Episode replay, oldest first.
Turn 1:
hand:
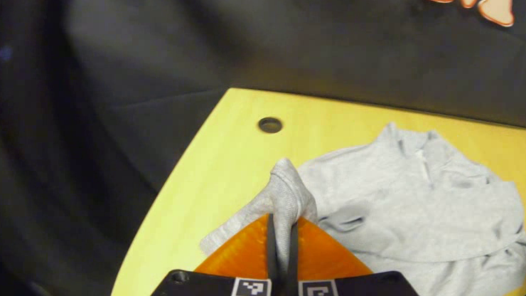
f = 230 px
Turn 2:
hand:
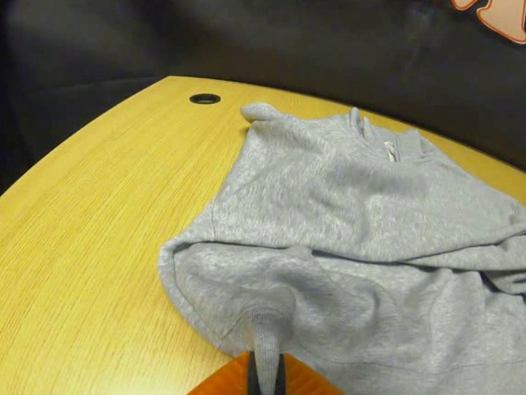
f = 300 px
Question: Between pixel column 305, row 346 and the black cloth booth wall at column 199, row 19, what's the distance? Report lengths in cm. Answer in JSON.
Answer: {"answer_cm": 60.2}

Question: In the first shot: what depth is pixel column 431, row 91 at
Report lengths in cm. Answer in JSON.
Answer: {"answer_cm": 42.9}

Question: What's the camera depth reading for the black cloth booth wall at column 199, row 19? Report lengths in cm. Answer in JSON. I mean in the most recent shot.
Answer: {"answer_cm": 46.1}

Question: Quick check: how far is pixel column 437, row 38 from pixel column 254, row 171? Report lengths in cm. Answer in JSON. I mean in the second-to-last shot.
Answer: {"answer_cm": 50.5}

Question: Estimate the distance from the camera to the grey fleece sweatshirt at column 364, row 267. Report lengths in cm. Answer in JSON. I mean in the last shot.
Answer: {"answer_cm": 21.6}

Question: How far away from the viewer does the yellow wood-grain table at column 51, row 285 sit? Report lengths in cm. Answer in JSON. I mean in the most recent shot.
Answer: {"answer_cm": 17.4}

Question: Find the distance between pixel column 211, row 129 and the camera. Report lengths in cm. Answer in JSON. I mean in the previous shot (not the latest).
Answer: {"answer_cm": 45.5}

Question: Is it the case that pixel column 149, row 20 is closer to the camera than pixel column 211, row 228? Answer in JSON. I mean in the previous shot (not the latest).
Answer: {"answer": false}

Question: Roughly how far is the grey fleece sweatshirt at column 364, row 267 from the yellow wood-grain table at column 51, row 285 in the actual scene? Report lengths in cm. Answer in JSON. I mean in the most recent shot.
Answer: {"answer_cm": 24.8}

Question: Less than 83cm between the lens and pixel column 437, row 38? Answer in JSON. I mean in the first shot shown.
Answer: {"answer": true}

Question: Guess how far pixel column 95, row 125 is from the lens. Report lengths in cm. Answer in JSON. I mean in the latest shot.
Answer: {"answer_cm": 38.1}

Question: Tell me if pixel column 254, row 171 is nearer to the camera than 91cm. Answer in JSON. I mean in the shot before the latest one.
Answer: {"answer": true}

